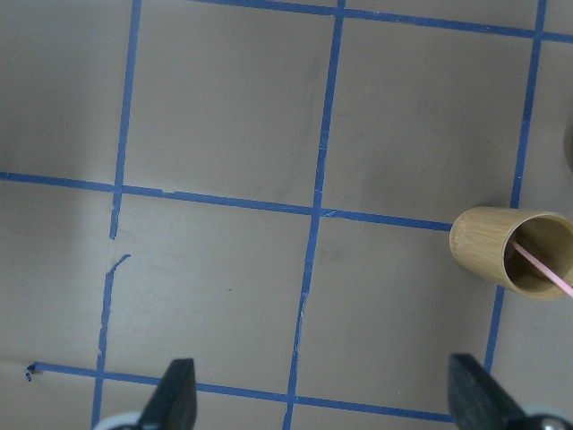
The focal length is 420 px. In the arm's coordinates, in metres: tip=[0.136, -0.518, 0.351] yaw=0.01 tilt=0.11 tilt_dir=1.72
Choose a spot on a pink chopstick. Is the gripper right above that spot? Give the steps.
Pink chopstick: pixel (542, 268)
Spot straight below the gripper: (304, 260)
Offset right in the picture ≈ 0.229 m
Offset up in the picture ≈ -0.001 m
Picture right, in the arm's axes = (cos(yaw), sin(yaw)) = (cos(0.01), sin(0.01)) = (1.000, 0.010)
Picture up, in the arm's axes = (-sin(yaw), cos(yaw)) = (-0.010, 1.000)
Move = offset right × picture right + offset up × picture up = 0.229 × (1.000, 0.010) + (-0.001) × (-0.010, 1.000) = (0.229, 0.001) m
Goal = tip + move = (0.136, -0.518) + (0.229, 0.001) = (0.365, -0.517) m
Length of the move = √(0.229² + 0.001²) = 0.229 m
Lined up (within 0.02 m)? 0.229 ≥ 0.02, so no
